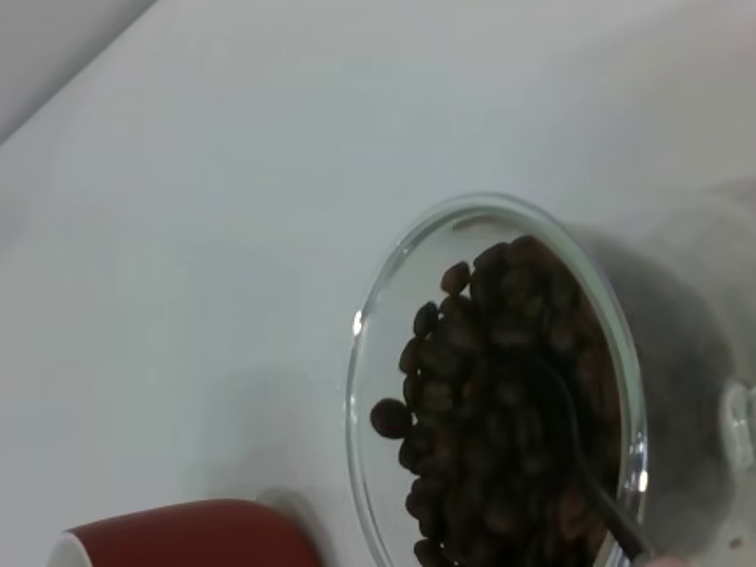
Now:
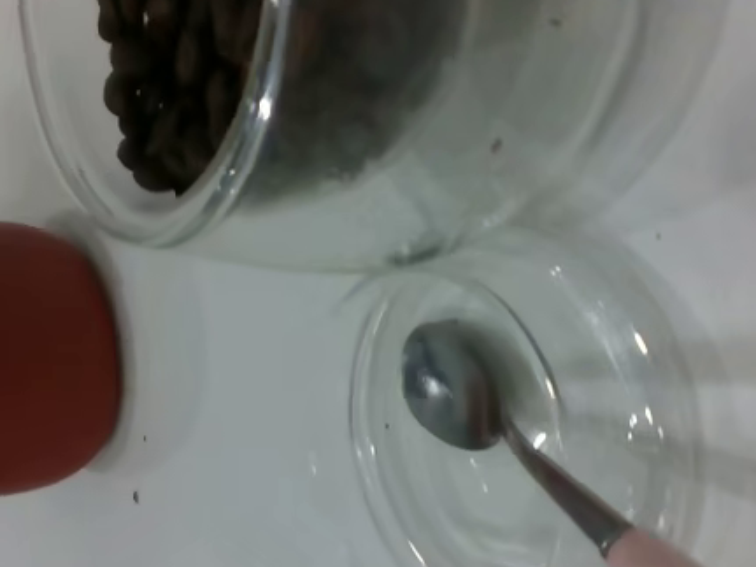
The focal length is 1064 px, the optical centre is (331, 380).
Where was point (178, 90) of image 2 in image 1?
[490, 515]
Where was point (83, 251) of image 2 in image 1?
[306, 525]
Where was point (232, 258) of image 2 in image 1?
out of view
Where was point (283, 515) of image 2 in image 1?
out of view
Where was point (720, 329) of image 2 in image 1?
out of view
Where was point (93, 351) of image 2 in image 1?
out of view
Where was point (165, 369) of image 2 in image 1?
out of view
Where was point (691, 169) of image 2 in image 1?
out of view
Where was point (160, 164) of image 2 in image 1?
out of view
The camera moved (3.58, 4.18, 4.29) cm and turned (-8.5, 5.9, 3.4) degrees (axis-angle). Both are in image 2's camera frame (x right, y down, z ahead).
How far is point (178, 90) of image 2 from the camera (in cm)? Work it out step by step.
Same point in image 1: (490, 515)
Lens distortion: small
With the camera's turn undone = (490, 515) rotated by (8.5, -5.9, -3.4) degrees = (381, 350)
Shift in y = 350 - 90 = 260 px
Pixels from centre = 350 - 380 = -30 px
Depth = (focal length · move down - pixels from centre · move ahead) / shift = (1064 · 4.18 - (-30) · 4.29) / 260 = (4447.52 - (-128.7)) / 260 = 4576.22 / 260 = 17.6 cm
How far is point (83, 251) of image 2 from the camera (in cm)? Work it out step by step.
Same point in image 1: (306, 525)
Lens distortion: small
With the camera's turn undone = (306, 525) rotated by (8.5, -5.9, -3.4) degrees = (200, 371)
Shift in y = 371 - 251 = 120 px
Pixels from centre = 371 - 380 = -9 px
Depth = (focal length · move down - pixels from centre · move ahead) / shift = (1064 · 4.18 - (-9) · 4.29) / 120 = (4447.52 - (-38.61)) / 120 = 4486.13 / 120 = 37.4 cm
